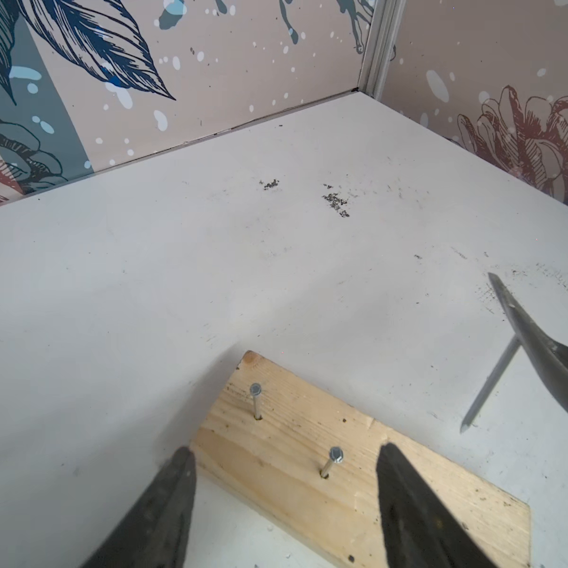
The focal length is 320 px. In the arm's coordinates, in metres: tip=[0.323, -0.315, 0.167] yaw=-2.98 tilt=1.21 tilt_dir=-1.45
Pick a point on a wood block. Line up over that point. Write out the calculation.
Wood block: at (264, 458)
Spot straight below the gripper: (267, 520)
Error right in the image ≈ -0.003 m
Error up in the image ≈ 0.029 m
Image right, in the arm's axes = (cos(yaw), sin(yaw)) = (cos(-2.98), sin(-2.98)) = (-0.987, -0.161)
Image up, in the arm's axes = (-sin(yaw), cos(yaw)) = (0.161, -0.987)
Move = error right × image right + error up × image up = -0.003 × (-0.987, -0.161) + 0.029 × (0.161, -0.987) = (0.008, -0.028) m
New position = tip + move = (0.323, -0.315) + (0.008, -0.028) = (0.331, -0.343) m
Length of the move = √(0.008² + (-0.028)²) = 0.029 m
Lined up already (within 0.02 m)? 0.029 ≥ 0.02, so no
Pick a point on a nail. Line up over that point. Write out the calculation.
Nail: at (336, 454)
Spot straight below the gripper: (267, 520)
Error right in the image ≈ 0.033 m
Error up in the image ≈ 0.020 m
Image right, in the arm's axes = (cos(yaw), sin(yaw)) = (cos(-2.98), sin(-2.98)) = (-0.987, -0.161)
Image up, in the arm's axes = (-sin(yaw), cos(yaw)) = (0.161, -0.987)
Move = error right × image right + error up × image up = 0.033 × (-0.987, -0.161) + 0.020 × (0.161, -0.987) = (-0.029, -0.025) m
New position = tip + move = (0.323, -0.315) + (-0.029, -0.025) = (0.294, -0.340) m
Length of the move = √((-0.029)² + (-0.025)²) = 0.038 m
Lined up already (within 0.02 m)? 0.038 ≥ 0.02, so no
